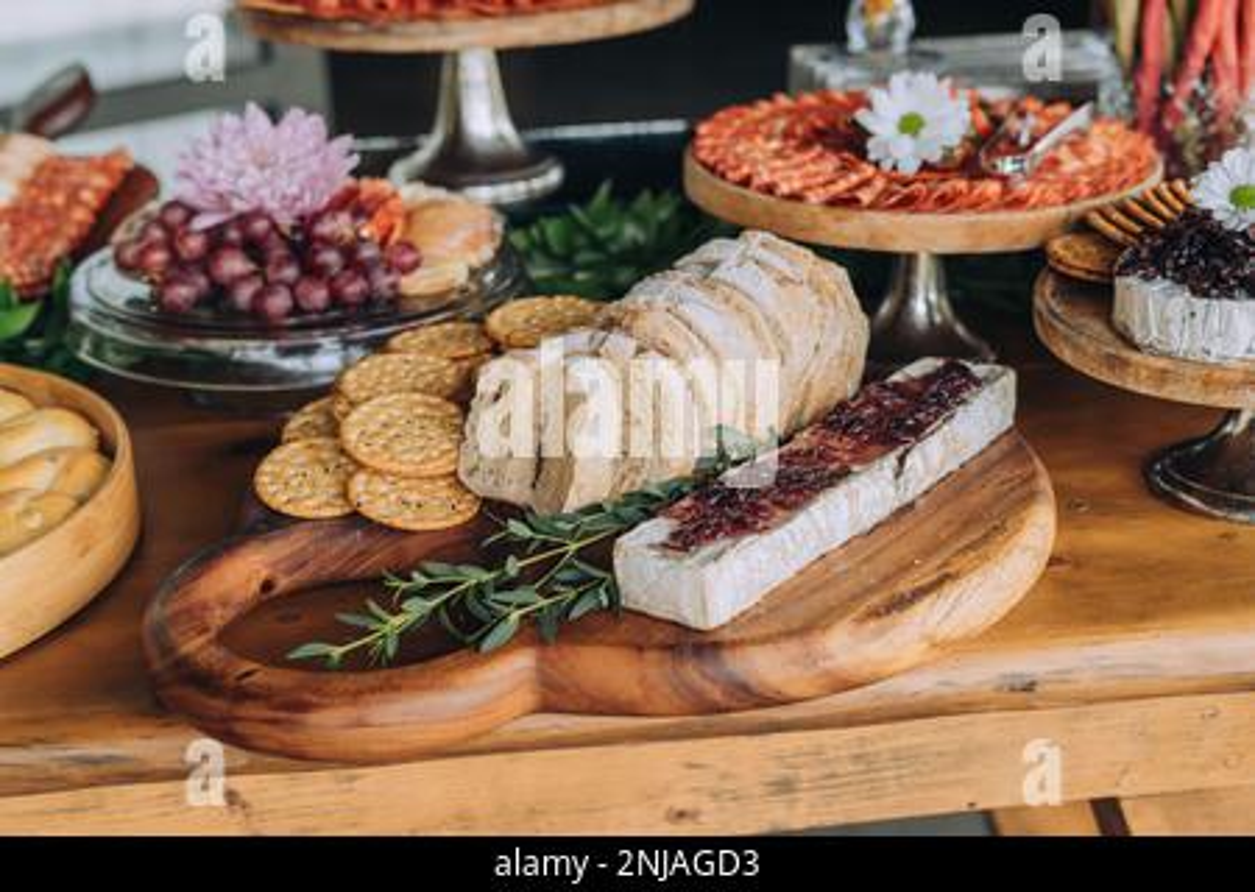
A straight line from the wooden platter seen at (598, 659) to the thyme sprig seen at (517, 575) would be 0.1 m long.
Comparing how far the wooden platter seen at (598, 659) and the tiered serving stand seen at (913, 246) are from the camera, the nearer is the wooden platter.
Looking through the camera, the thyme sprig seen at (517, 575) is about 1.3 m away.
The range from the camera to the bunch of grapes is 1.5 m.
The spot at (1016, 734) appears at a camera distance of 1.3 m.
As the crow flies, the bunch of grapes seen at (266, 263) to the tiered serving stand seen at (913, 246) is 0.4 m.
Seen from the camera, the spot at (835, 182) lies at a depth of 1.5 m.
